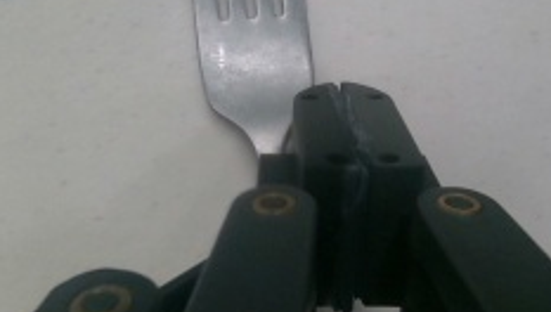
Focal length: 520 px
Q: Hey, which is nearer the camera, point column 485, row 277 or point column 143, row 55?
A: point column 485, row 277
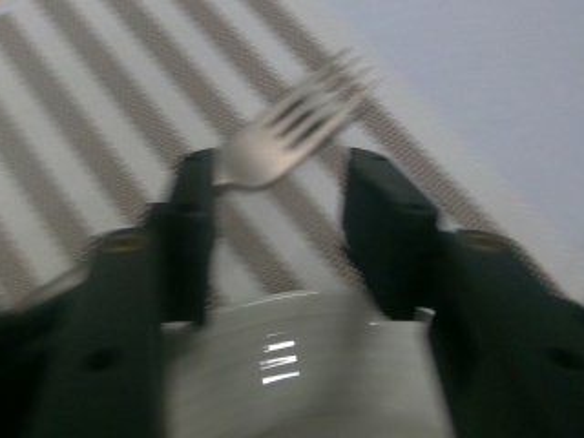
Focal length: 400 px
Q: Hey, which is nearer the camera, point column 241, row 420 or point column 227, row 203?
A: point column 241, row 420
